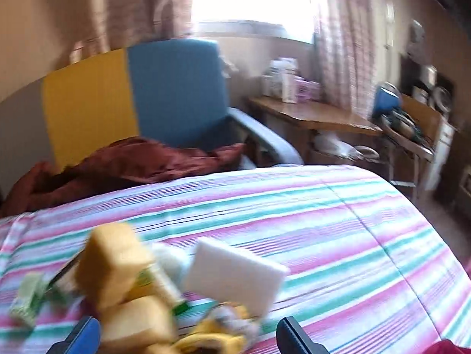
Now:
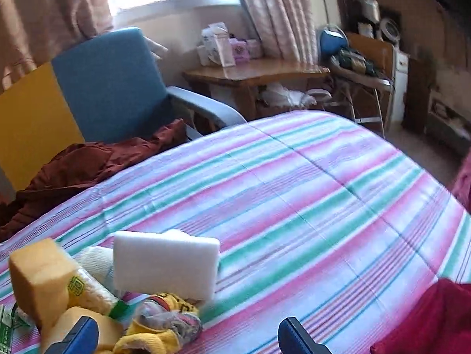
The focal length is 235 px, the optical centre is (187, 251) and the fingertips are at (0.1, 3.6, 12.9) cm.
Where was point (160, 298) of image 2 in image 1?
[232, 307]
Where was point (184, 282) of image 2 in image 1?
[249, 297]
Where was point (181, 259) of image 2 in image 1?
[253, 277]
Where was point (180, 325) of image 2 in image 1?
[249, 333]
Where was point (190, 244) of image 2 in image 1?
[263, 266]
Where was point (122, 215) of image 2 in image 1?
[184, 220]
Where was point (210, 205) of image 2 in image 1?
[270, 235]
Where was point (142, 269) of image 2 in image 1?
[217, 276]
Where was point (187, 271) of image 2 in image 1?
[254, 288]
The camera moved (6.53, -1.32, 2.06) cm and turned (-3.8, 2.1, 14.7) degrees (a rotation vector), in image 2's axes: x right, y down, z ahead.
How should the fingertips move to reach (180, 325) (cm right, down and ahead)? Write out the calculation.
In image 1: (249, 333)
Lens distortion: too large to triangulate
Depth ≈ 17.4 cm
Right of the camera = (x - centre x) × depth / focal length = (180 - 187) × 17.4 / 235 = -0.5 cm
Down from the camera = (y - centre y) × depth / focal length = (325 - 251) × 17.4 / 235 = 5.5 cm
From the fingertips = (right, down, depth) - fingertips = (-0.5, 5.5, 17.4) - (0.1, 3.6, 12.9) = (-0.6, 1.9, 4.5) cm
Between the fingers? no
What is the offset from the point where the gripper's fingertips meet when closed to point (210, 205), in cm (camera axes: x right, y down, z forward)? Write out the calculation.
In image 1: (270, 235)
Lens distortion: too large to triangulate
Depth ≈ 30.8 cm
Right of the camera = (x - centre x) × depth / focal length = (210 - 187) × 30.8 / 235 = 3.0 cm
Down from the camera = (y - centre y) × depth / focal length = (205 - 251) × 30.8 / 235 = -6.0 cm
From the fingertips = (right, down, depth) - fingertips = (3.0, -6.0, 30.8) - (0.1, 3.6, 12.9) = (2.9, -9.6, 17.9) cm
Between the fingers? no
